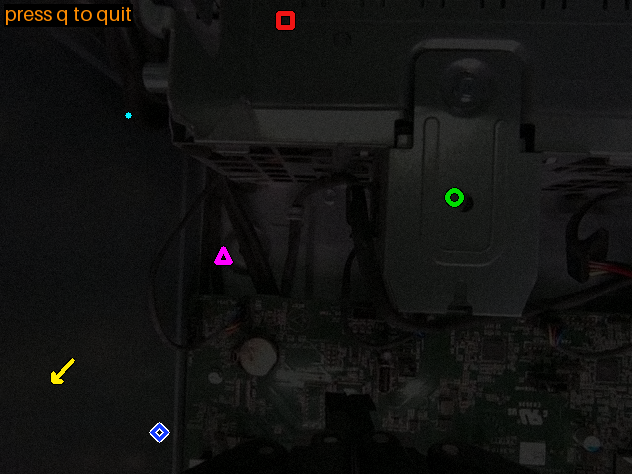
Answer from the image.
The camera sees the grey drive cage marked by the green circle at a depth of 123 millimeters.
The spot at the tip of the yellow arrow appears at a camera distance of 114 millimeters.
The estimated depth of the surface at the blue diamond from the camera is 188 millimeters.
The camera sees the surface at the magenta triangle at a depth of 227 millimeters.
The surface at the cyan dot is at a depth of 142 millimeters.
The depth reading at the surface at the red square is 125 millimeters.
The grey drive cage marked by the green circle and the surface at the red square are 79 millimeters apart.
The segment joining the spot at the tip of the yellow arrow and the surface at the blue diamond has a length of 90 millimeters.
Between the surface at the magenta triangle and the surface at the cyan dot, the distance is 101 millimeters.
